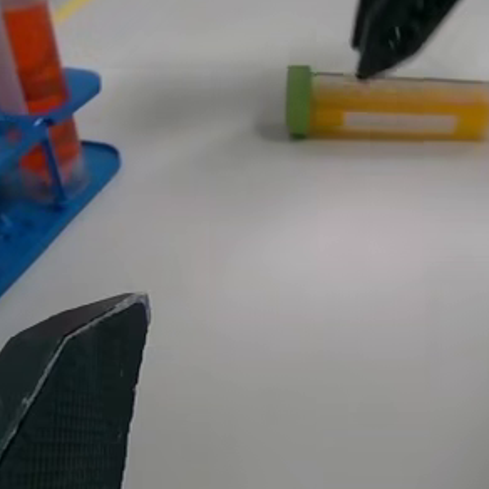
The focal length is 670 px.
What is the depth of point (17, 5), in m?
0.243
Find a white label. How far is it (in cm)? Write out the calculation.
Location: (355, 121)
Edges: (343, 121), (456, 125)
Size in the image = √((456 − 343)² + (125 − 121)²) = 113 px
Physical size ≈ 5.6 cm
Distance = focal length × physical size / size in the image = 670 × 5.6 / 113 = 33.2 cm
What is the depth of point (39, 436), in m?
0.066
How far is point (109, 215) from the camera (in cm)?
28.6
